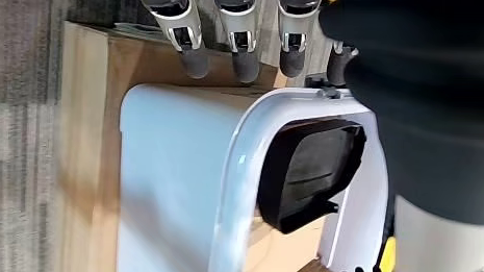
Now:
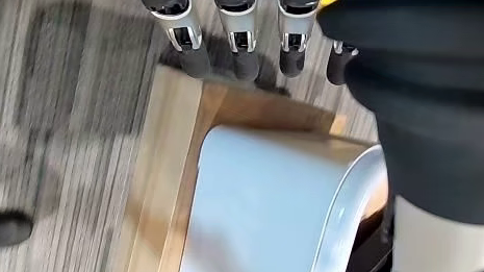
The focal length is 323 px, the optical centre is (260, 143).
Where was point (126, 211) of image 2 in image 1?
[57, 183]
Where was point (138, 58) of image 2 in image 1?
[41, 16]
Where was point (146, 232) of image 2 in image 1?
[76, 202]
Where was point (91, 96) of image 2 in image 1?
out of view
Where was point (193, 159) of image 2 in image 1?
[112, 124]
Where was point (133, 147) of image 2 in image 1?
[53, 117]
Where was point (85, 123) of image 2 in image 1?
out of view
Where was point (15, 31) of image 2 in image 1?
out of view
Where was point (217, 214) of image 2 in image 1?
[141, 177]
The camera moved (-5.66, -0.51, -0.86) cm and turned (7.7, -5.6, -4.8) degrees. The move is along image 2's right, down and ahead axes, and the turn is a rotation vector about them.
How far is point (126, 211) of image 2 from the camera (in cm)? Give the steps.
In image 1: (57, 183)
Lens distortion: small
With the camera's turn undone = (57, 183) rotated by (-7.7, 5.6, 4.8) degrees = (91, 209)
Disparity in x = 91 - 126 = -35 px
Pixels from centre = 91 - 260 = -169 px
Depth = (focal length * move right - pixels from centre * move ahead) / disparity = (323 * (-5.66) - (-169) * (-0.86)) / (-35) = (-1828.18 - 145.34) / (-35) = -1973.52 / (-35) = 56.4 cm
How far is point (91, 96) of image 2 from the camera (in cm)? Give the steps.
In image 1: out of view, so can't triangulate
Depth by eye ≈ 49.7 cm
